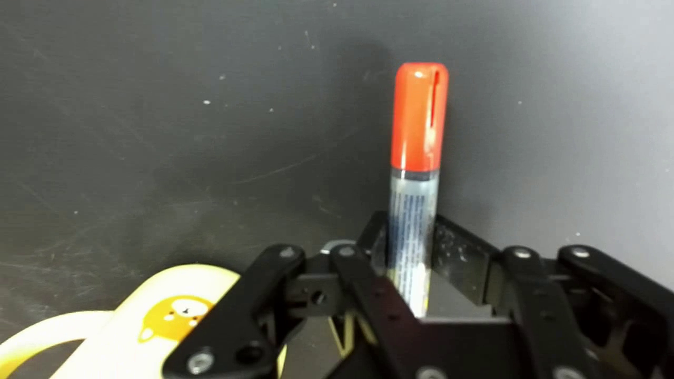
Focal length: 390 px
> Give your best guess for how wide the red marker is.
0.7 in
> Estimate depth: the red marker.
5.7 in
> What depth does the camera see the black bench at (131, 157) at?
7.1 in
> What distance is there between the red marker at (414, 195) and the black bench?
5.2 in
